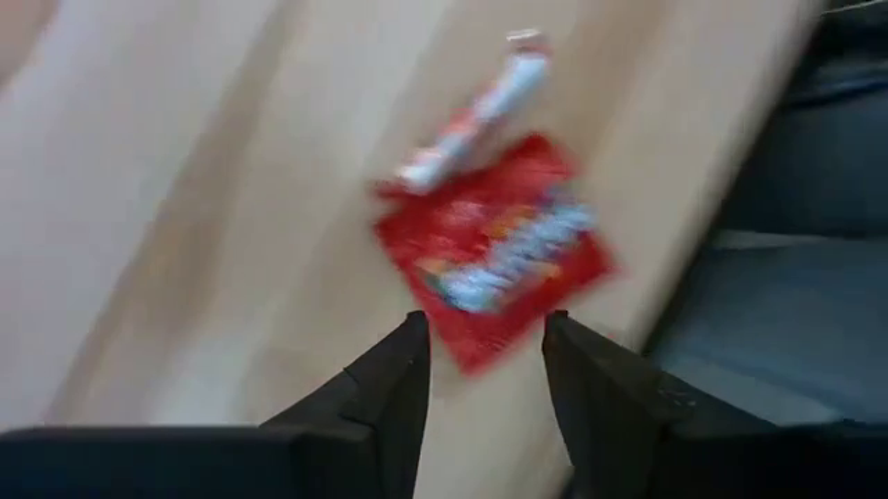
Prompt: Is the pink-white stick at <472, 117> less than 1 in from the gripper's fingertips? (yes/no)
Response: no

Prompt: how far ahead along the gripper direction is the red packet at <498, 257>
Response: 63 mm along the approach axis.

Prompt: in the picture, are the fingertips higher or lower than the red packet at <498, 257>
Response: The fingertips are lower in the picture.

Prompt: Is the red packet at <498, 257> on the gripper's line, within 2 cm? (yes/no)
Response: yes

